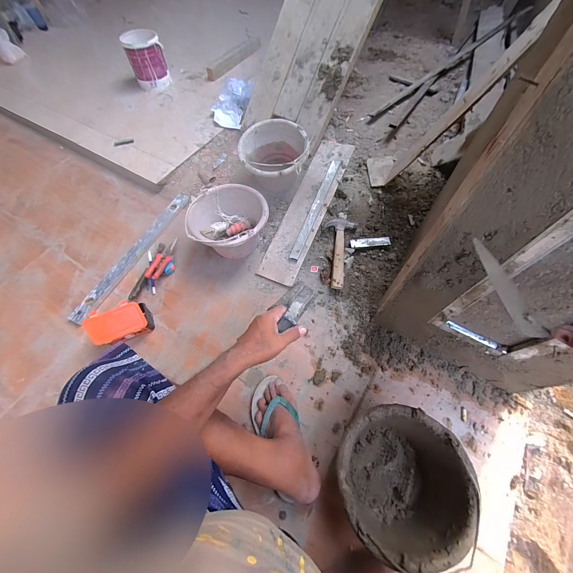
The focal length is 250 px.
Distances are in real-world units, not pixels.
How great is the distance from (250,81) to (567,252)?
4.877 feet

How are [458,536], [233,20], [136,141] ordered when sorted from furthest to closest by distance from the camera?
1. [233,20]
2. [136,141]
3. [458,536]

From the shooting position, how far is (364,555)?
529 millimetres

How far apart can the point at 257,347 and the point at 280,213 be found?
649 millimetres

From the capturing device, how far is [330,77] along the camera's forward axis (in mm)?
945

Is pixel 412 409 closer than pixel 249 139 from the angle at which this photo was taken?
Yes

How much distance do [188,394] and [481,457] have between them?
28.71 inches

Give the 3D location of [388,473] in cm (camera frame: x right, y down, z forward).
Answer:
(23.5, 42.8, 57.5)

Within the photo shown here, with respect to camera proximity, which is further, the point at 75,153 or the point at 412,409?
the point at 75,153

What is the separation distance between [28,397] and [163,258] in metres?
0.54

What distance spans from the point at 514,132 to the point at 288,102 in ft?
3.14

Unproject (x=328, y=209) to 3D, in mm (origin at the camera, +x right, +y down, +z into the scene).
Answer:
(151, -276, 897)

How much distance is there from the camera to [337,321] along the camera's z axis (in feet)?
2.57

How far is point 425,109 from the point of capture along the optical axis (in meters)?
1.19

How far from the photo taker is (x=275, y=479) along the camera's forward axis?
500 mm

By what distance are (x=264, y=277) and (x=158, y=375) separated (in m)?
0.46

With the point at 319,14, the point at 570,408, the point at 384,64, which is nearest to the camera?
the point at 570,408

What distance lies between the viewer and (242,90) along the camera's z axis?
1172 mm

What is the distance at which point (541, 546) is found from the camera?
0.56 meters

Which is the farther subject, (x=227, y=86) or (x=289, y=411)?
(x=227, y=86)

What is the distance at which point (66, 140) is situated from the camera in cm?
114.3

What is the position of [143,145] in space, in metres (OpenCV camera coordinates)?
(-0.631, -0.622, 1.105)

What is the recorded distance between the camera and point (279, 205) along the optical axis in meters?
0.96
